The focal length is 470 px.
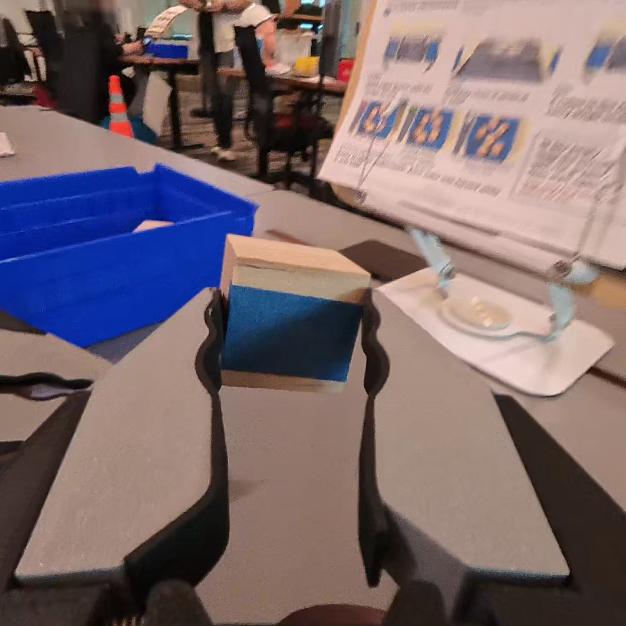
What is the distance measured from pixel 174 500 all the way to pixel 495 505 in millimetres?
48

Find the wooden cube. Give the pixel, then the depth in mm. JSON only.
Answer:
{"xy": [293, 311], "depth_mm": 133}

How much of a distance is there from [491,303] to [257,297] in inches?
18.12

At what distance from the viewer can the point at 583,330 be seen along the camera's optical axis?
511 millimetres

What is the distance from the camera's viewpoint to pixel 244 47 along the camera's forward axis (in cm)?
280.3

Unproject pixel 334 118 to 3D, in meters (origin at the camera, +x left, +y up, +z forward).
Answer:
(-0.171, 1.620, 4.089)

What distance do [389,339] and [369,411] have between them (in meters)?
0.023

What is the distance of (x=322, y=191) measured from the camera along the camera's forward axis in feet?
10.069

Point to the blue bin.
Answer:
[71,238]

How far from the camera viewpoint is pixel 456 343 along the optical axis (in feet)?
1.550

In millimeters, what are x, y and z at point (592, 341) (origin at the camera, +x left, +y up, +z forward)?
(-283, -30, 494)

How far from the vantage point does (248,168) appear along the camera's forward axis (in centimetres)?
416.5

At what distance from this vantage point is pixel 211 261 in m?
0.477

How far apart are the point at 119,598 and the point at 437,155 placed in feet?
1.350

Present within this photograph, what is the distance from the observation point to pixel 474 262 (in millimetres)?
667

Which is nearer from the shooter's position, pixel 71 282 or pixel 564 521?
pixel 564 521

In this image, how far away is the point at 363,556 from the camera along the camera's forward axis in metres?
0.245
